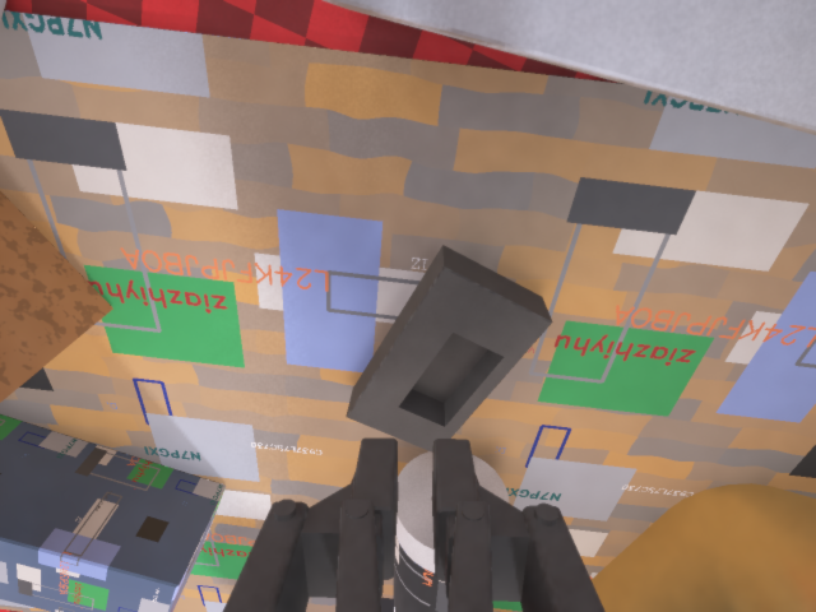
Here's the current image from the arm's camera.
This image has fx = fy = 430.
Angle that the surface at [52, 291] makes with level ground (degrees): 90
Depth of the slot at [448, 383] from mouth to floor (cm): 1.2
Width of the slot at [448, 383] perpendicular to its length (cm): 2.0
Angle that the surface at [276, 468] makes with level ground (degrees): 0
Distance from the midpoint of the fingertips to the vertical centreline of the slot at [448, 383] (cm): 1.0
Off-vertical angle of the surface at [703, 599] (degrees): 0
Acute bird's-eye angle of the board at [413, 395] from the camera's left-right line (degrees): 62
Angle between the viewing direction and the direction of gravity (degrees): 32
